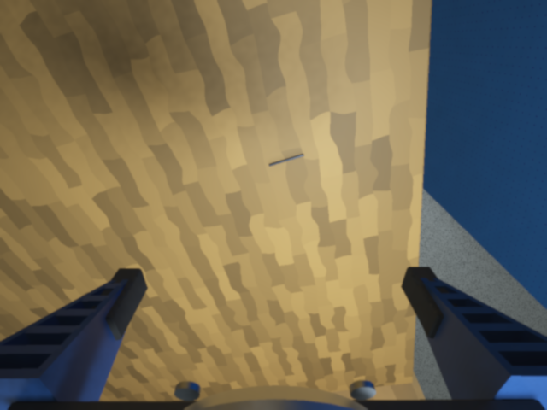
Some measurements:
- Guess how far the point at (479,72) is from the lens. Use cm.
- 69.1cm
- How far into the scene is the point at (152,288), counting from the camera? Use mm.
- 412mm
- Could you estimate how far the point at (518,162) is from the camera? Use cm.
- 62.6cm
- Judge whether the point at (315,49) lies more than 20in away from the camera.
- Nope
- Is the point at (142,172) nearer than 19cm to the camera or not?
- Nope
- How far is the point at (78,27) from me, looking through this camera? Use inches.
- 9.4in
